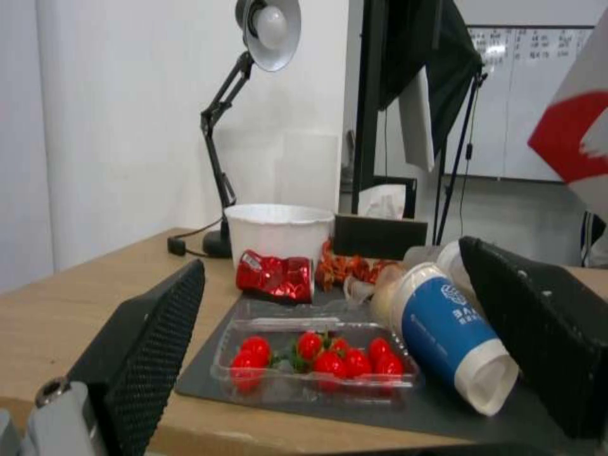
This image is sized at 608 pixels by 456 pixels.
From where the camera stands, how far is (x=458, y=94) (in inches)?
51.69

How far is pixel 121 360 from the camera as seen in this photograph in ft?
0.240

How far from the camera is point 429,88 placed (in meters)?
1.264

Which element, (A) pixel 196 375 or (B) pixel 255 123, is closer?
(A) pixel 196 375

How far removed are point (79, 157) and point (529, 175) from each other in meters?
2.827

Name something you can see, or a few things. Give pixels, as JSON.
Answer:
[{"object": "bag", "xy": [570, 139]}]

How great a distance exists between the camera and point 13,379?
0.936 feet

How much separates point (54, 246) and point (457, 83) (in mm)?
1572

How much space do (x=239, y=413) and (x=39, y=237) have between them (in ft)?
3.123

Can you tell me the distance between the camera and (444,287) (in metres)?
0.329

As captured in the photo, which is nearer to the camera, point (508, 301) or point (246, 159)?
point (508, 301)

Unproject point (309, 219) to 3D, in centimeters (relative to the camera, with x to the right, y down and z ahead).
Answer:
(1.0, -2.6, 69.7)

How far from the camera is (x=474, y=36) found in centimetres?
230.9

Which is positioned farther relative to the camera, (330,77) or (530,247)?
(530,247)

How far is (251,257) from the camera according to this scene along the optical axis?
508 mm

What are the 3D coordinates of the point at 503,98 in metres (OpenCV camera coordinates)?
(1.509, -0.781, 2.326)

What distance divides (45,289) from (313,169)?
0.572 m

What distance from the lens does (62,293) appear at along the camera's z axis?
0.461 m
